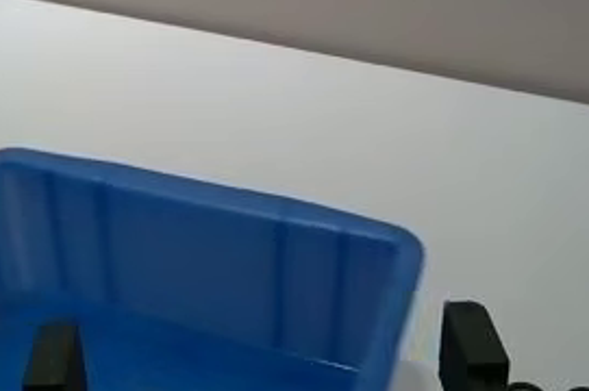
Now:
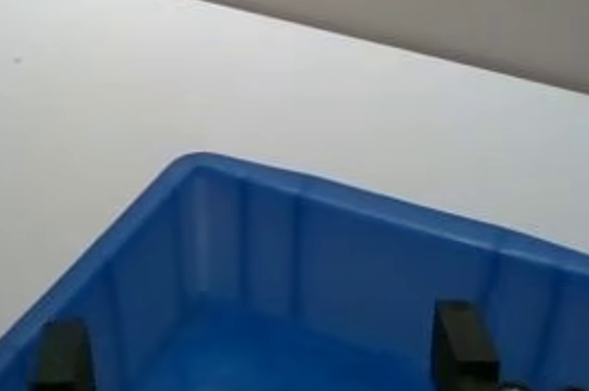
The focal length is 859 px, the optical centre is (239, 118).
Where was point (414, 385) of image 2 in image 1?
[225, 356]
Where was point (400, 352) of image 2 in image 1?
[212, 326]
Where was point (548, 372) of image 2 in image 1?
[343, 331]
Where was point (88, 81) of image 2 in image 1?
out of view
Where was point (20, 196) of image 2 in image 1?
out of view
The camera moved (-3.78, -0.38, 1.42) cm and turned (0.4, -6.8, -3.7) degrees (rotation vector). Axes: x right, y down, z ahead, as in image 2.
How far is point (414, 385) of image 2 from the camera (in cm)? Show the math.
In image 1: (225, 356)
Lens distortion: small
Without the rotation = (225, 356) rotated by (-0.4, 6.8, 3.7) degrees = (312, 365)
Parallax in x = 312 - 414 = -102 px
Pixels from centre = 312 - 239 = 73 px
Depth = (focal length * move right - pixels from centre * move ahead) / parallax = (859 * (-3.78) - 73 * 1.42) / (-102) = (-3247.02 - 103.66) / (-102) = -3350.68 / (-102) = 32.8 cm
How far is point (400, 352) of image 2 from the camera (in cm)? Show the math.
In image 1: (212, 326)
Lens distortion: small
Without the rotation = (212, 326) rotated by (-0.4, 6.8, 3.7) degrees = (300, 334)
Parallax in x = 300 - 400 = -100 px
Pixels from centre = 300 - 239 = 61 px
Depth = (focal length * move right - pixels from centre * move ahead) / parallax = (859 * (-3.78) - 61 * 1.42) / (-100) = (-3247.02 - 86.62) / (-100) = -3333.64 / (-100) = 33.3 cm
